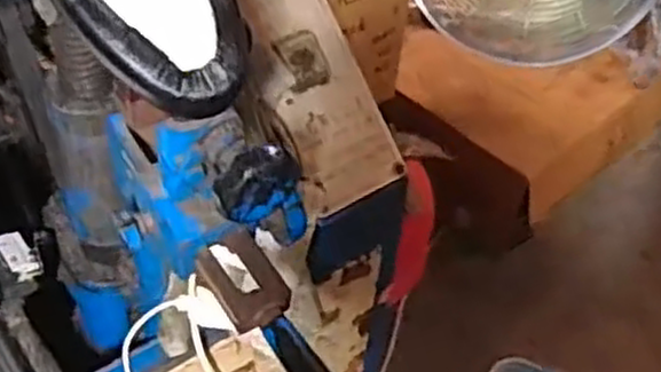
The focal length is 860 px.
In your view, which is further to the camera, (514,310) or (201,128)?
(514,310)

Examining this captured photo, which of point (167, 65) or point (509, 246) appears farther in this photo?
point (509, 246)

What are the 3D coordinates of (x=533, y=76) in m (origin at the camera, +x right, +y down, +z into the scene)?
(0.431, -0.234, 1.833)

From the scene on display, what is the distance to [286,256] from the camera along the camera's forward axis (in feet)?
2.77

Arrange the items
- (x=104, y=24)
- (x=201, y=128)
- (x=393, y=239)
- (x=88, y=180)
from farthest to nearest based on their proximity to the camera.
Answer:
(x=393, y=239)
(x=88, y=180)
(x=201, y=128)
(x=104, y=24)

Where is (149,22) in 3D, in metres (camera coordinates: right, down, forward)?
(-0.095, -0.086, 0.447)

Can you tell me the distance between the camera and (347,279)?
1000mm

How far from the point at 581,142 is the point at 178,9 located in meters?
1.32

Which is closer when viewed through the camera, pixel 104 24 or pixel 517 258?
pixel 104 24

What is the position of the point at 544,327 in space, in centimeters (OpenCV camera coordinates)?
(42.1, 27.9, 169.9)

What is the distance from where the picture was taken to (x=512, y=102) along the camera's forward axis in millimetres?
1662

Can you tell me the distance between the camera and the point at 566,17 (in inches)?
62.91

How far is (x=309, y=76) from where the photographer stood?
3.044 feet

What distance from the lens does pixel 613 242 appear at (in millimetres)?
1683

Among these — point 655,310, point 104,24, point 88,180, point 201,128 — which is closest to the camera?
point 104,24

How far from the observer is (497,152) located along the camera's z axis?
1688 millimetres

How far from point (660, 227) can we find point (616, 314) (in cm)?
31.0

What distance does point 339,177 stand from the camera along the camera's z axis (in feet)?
3.04

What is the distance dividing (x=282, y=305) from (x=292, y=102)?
385 mm

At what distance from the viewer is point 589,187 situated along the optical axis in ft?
5.51

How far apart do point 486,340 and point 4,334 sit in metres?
1.09

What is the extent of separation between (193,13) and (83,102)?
0.896 feet

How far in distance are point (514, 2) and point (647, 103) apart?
0.61 metres
